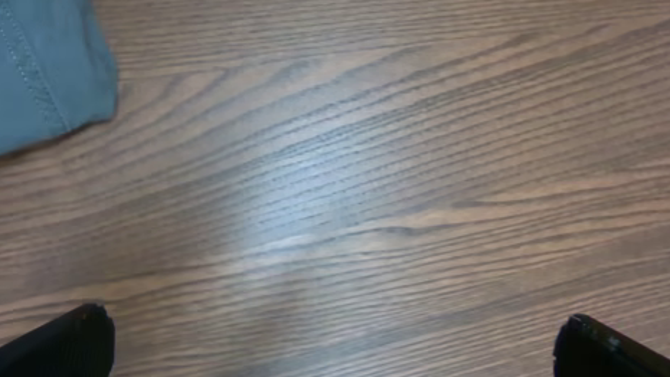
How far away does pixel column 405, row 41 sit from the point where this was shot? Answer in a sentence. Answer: As far as I can tell, pixel column 405, row 41 is 13.4 in from the camera.
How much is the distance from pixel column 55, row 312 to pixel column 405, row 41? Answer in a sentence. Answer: Going straight from pixel column 55, row 312 to pixel column 405, row 41 covers 11.4 in.
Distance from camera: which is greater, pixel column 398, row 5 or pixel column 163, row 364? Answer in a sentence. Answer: Of pixel column 398, row 5 and pixel column 163, row 364, the one farther from the camera is pixel column 398, row 5.
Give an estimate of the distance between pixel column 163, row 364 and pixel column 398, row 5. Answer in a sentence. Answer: The vector from pixel column 163, row 364 to pixel column 398, row 5 has a length of 11.5 in.
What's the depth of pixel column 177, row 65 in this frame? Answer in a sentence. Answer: Pixel column 177, row 65 is at a depth of 12.0 in.
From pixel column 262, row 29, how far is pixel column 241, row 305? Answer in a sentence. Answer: The distance separating pixel column 262, row 29 and pixel column 241, row 305 is roughly 7.3 in.
